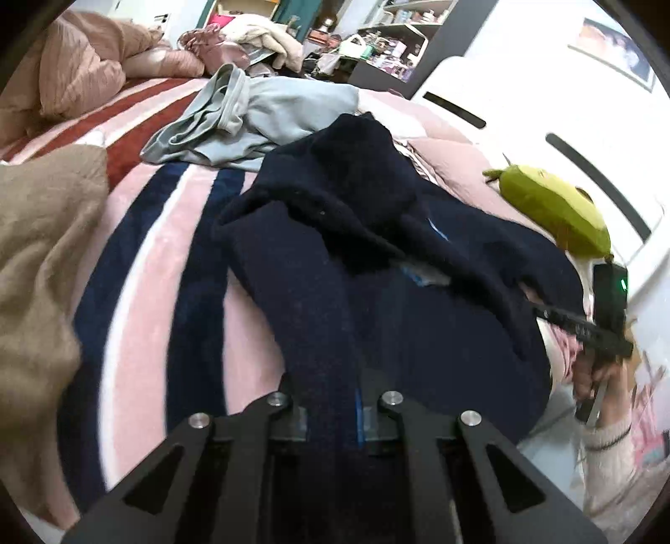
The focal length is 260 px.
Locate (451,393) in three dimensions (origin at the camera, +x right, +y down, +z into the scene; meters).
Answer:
(0.085, 0.080, 0.160)

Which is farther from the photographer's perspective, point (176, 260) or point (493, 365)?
point (493, 365)

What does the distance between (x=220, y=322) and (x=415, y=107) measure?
132.1 centimetres

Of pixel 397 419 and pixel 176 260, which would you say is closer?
pixel 397 419

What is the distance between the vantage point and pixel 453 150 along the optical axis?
2.214ft

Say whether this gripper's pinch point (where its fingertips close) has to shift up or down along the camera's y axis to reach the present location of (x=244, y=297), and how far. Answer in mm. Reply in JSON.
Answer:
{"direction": "up", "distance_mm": 25}

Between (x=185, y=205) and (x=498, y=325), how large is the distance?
33.8 centimetres

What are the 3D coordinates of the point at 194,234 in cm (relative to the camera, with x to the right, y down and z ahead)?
(-11.2, -3.9, 18.2)

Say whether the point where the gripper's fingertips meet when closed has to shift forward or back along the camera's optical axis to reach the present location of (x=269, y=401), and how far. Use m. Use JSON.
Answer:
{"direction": "back", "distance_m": 0.047}

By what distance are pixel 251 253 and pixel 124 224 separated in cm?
12.5

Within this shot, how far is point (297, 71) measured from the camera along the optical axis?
1407 mm

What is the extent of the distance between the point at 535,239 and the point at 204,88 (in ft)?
2.081

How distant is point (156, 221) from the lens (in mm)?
172

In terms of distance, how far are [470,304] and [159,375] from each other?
0.887ft

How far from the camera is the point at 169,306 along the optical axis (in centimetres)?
13.6

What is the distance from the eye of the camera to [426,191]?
0.434m

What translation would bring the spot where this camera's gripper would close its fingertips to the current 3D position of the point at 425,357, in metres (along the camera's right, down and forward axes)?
(0.068, 0.020, 0.046)

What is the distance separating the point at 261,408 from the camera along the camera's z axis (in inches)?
3.09

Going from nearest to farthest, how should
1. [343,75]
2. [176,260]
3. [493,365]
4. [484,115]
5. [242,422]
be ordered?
[242,422], [176,260], [493,365], [484,115], [343,75]

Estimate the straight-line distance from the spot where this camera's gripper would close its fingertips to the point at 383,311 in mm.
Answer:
74

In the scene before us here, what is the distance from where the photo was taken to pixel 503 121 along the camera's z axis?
75.7cm

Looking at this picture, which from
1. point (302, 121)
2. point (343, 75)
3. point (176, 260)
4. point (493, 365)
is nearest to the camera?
point (176, 260)

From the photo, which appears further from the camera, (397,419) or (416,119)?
(416,119)

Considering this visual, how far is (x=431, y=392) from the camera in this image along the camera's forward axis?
0.158 meters

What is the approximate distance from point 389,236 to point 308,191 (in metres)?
0.079

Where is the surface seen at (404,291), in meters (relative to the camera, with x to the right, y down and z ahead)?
(0.060, 0.007, 0.215)

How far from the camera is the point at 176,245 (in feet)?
0.549
